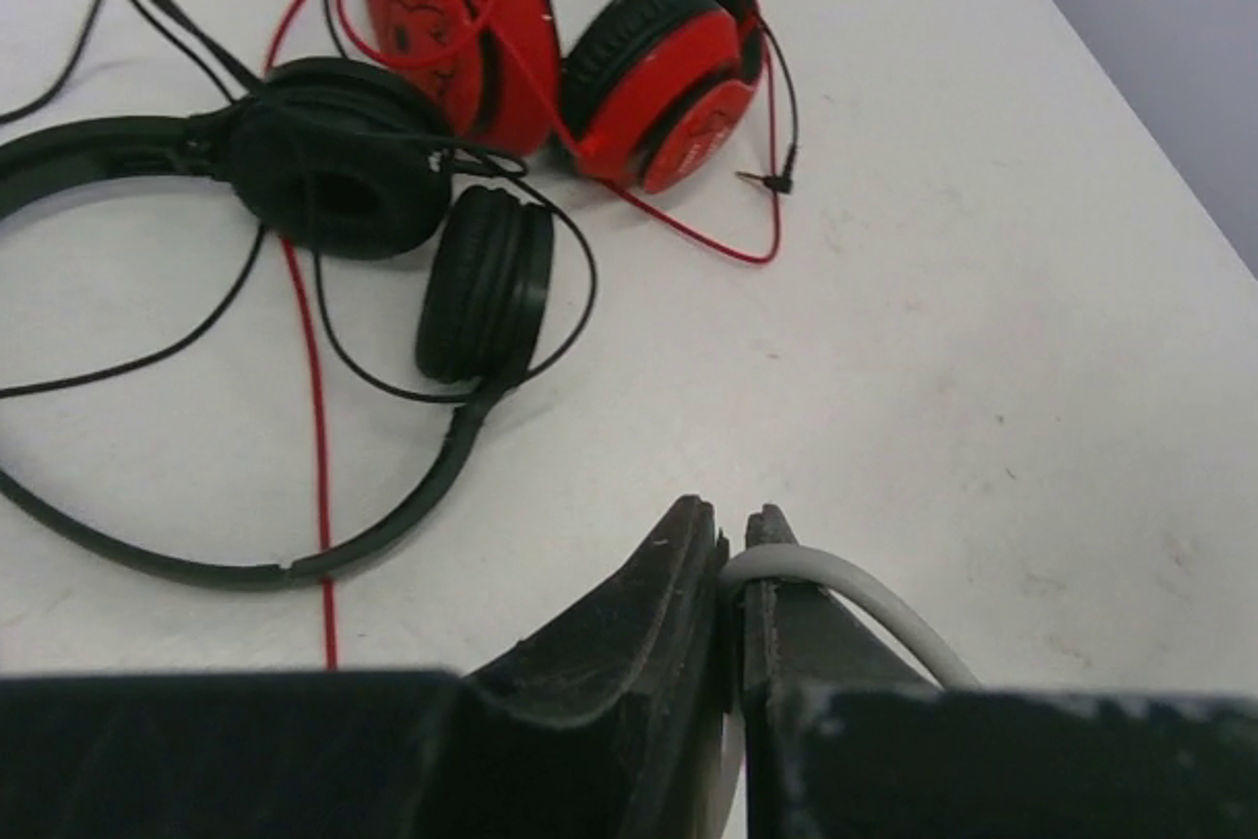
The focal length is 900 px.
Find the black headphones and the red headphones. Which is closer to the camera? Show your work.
Black headphones: at (327, 145), depth ≈ 27.4 cm
Red headphones: at (643, 96), depth ≈ 33.0 cm
Comparison: 27.4 < 33.0
Closer: black headphones
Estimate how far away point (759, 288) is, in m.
0.414
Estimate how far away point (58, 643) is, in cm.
24.4
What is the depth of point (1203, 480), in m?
0.521
